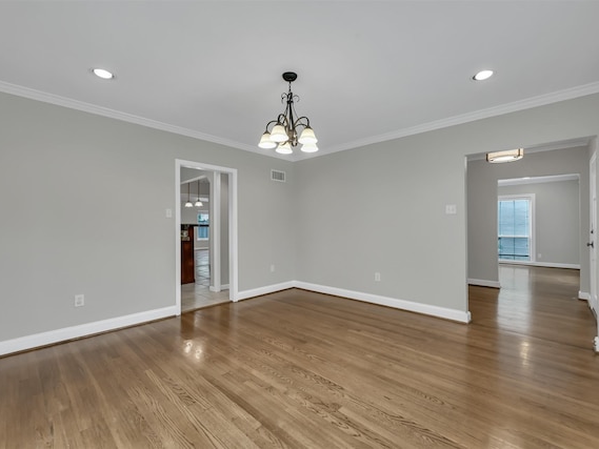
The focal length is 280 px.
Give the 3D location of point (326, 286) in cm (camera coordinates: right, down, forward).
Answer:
(51, 116, 518)

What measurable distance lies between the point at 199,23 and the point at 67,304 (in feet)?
10.5

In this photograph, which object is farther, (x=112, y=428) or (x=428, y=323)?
(x=428, y=323)

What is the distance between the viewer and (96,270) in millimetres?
3275

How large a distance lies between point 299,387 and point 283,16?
2.74 metres

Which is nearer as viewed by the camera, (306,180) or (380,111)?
(380,111)

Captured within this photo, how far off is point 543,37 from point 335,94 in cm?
170

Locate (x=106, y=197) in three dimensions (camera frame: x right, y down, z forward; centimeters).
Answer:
(-236, -33, 337)

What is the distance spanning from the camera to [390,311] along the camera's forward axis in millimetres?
4158

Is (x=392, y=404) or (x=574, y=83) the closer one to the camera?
(x=392, y=404)

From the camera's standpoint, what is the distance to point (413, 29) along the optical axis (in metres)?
2.02

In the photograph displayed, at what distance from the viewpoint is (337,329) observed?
11.4ft

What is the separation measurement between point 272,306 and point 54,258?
2.83 metres

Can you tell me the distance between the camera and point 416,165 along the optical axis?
4.08 m

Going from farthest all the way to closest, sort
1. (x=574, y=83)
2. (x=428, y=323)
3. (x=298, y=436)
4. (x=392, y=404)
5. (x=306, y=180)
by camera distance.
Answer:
(x=306, y=180)
(x=428, y=323)
(x=574, y=83)
(x=392, y=404)
(x=298, y=436)

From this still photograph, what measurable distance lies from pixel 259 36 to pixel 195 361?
9.42 feet

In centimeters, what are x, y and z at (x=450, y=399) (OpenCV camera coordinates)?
(112, 130, 207)

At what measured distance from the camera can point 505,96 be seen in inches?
121

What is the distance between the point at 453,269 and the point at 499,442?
2373 mm

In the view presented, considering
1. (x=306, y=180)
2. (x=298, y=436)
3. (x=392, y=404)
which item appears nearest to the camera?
(x=298, y=436)

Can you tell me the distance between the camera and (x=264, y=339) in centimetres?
318

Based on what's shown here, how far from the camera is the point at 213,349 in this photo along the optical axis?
291 cm

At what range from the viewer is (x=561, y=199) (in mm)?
7944
